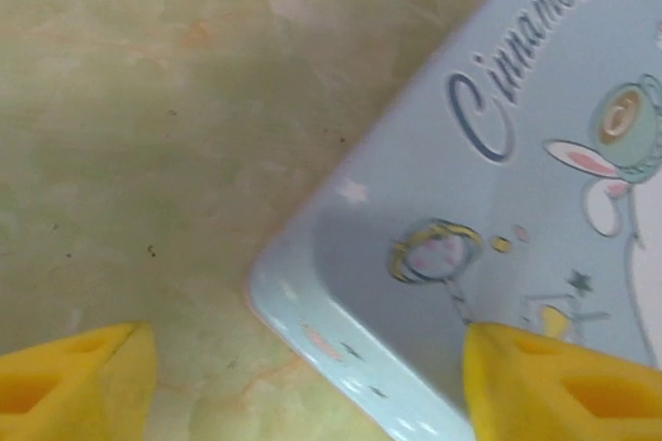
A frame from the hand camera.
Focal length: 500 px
The approach-axis offset between the TCP and the pastel tin at pixel (530, 175) is 3.3 cm.
The side of the gripper that the pastel tin at pixel (530, 175) is on is the right.
